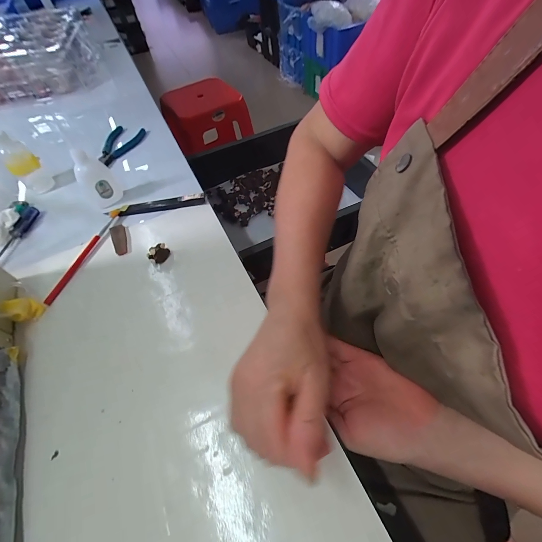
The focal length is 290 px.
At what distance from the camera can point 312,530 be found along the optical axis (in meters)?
0.192

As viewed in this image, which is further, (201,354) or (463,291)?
(201,354)

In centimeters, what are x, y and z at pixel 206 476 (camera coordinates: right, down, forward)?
(-4.9, 15.5, 21.7)

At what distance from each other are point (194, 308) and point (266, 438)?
169mm

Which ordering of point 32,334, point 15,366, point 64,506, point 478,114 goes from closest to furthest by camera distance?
point 478,114, point 64,506, point 15,366, point 32,334

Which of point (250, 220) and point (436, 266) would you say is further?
point (250, 220)

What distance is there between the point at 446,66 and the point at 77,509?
0.400 metres

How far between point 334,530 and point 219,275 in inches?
9.52

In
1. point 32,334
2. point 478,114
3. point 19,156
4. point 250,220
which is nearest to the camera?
point 478,114

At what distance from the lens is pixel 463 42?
0.527 ft

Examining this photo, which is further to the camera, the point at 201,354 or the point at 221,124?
the point at 221,124

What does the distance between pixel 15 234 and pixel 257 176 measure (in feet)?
2.016

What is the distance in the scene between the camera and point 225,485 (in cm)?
21.2

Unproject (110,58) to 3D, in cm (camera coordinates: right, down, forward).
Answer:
(-37.2, -49.2, 66.5)

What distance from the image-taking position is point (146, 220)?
385 millimetres

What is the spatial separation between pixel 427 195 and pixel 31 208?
0.483m

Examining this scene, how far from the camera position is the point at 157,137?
0.509 m

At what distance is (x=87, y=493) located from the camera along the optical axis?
229 mm

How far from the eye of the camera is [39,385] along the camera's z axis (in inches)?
10.55

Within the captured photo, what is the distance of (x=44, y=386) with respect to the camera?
0.268 m

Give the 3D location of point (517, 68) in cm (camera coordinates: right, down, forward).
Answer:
(11.8, -9.7, 13.7)

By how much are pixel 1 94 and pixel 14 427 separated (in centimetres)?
69.1

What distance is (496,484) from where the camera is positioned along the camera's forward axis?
0.683ft
